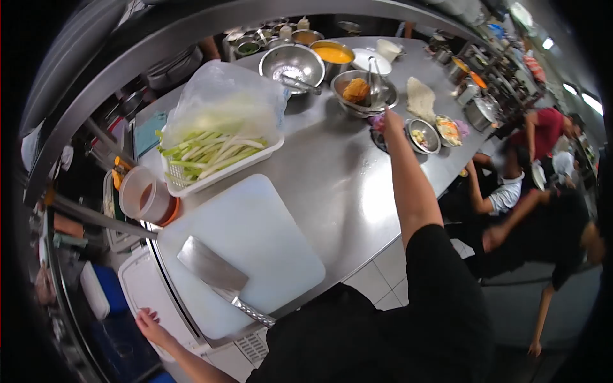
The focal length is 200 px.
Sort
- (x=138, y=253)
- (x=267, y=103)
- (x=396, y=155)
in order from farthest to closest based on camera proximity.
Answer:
(x=138, y=253), (x=267, y=103), (x=396, y=155)

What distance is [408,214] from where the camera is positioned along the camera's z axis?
0.363 meters

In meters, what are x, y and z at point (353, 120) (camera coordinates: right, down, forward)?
(0.149, -0.283, 0.708)

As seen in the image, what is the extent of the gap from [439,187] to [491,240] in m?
0.385

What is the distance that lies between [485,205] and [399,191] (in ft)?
3.908

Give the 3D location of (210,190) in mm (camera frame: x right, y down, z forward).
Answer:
(-330, -10, 560)

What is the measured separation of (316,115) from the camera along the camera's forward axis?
71.2cm

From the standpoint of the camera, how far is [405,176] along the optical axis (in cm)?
40.4

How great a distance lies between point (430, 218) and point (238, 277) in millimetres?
457

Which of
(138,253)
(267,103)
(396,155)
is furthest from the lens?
(138,253)

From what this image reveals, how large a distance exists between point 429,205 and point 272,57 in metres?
0.750

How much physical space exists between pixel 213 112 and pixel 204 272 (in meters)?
0.435

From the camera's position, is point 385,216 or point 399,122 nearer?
point 399,122

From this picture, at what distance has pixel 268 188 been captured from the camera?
0.521 m

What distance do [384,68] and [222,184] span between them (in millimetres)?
901

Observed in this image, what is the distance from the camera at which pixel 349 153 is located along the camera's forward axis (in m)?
0.669

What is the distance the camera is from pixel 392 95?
2.062ft

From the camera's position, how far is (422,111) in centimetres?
79.1

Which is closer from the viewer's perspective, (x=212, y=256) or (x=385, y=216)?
(x=212, y=256)

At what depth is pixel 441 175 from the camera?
2.282ft

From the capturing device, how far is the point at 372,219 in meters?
0.615

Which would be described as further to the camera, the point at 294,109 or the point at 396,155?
the point at 294,109

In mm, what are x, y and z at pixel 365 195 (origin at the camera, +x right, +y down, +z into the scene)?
(167, 6, 629)
